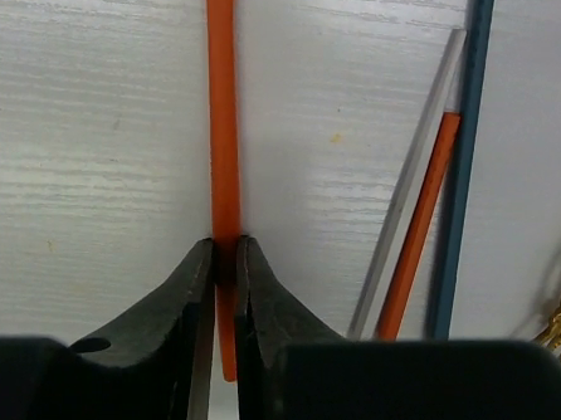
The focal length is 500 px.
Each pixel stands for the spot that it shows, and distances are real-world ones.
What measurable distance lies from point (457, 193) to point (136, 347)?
104 millimetres

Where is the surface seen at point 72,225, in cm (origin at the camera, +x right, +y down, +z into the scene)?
(-6.1, 0.5, 14.2)

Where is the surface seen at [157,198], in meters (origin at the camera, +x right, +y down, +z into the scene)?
(-0.035, -0.003, 0.142)

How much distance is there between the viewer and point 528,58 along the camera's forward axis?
0.448ft

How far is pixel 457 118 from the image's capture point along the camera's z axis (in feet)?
0.452

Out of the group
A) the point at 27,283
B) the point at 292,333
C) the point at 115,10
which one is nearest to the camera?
the point at 292,333

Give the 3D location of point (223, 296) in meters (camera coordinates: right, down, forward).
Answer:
(-0.017, 0.025, 0.148)

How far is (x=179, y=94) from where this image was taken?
132mm

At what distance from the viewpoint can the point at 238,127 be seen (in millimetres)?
136

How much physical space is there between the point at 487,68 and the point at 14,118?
0.130m

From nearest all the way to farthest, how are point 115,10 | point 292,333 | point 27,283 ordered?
1. point 292,333
2. point 115,10
3. point 27,283

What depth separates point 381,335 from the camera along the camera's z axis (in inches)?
6.33

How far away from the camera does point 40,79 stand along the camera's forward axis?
5.00 inches

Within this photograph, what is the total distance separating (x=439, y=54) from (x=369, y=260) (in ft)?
0.205

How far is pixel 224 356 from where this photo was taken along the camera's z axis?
0.517 ft

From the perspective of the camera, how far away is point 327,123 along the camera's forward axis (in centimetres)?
13.8

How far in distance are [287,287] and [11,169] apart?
8.8 cm

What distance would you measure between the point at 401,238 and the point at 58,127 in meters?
0.104

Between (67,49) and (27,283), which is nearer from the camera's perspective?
(67,49)

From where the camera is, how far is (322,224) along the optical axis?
5.86 inches

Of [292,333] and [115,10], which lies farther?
[115,10]

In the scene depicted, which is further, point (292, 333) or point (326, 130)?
point (326, 130)

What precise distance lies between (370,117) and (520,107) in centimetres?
4.2
